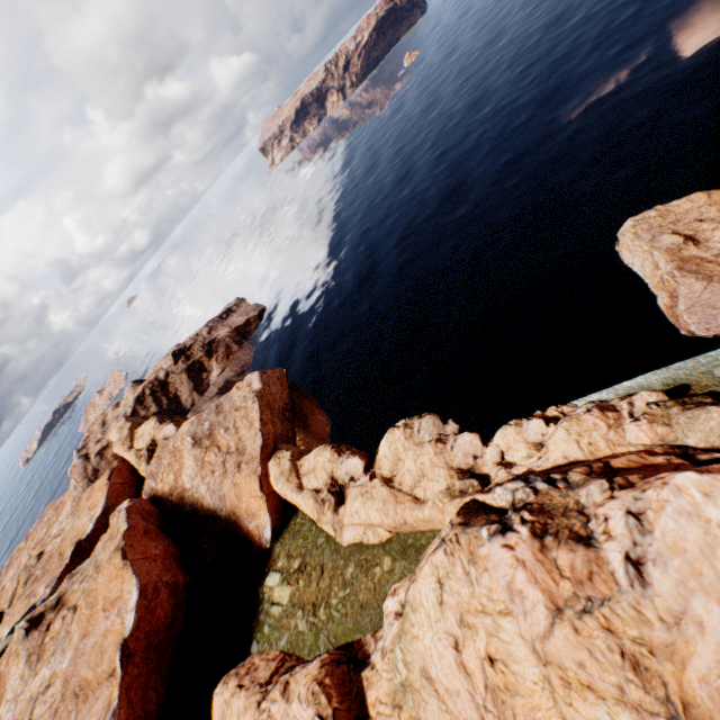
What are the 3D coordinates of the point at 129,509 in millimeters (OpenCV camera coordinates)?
(-30635, 19849, 47938)

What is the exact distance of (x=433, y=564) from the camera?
1938 cm

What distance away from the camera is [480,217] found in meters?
49.2

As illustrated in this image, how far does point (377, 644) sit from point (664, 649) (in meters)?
15.4

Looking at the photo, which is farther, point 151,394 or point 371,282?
point 151,394

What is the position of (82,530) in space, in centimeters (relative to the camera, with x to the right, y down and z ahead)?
(-4405, 2707, 5719)

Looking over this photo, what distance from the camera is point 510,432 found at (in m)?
27.8

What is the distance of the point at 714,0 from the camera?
42.9 meters

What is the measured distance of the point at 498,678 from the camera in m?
15.7

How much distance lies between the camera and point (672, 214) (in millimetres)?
30219

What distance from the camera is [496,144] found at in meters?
57.1

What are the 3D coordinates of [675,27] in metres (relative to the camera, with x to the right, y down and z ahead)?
(39.28, -41.38, 44.81)

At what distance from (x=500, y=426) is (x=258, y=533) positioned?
28.1 meters

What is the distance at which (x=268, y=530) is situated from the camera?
1512 inches

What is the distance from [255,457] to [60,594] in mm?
31029

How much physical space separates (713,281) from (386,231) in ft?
159

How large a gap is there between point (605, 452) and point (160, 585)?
40.6m

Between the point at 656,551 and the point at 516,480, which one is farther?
the point at 516,480

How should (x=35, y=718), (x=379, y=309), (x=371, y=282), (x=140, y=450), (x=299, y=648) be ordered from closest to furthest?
(x=299, y=648)
(x=35, y=718)
(x=379, y=309)
(x=371, y=282)
(x=140, y=450)

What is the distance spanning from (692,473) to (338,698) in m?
21.7

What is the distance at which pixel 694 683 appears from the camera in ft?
43.3

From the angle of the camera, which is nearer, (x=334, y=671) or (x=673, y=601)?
(x=673, y=601)

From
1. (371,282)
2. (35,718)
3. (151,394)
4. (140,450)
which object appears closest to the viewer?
(35,718)
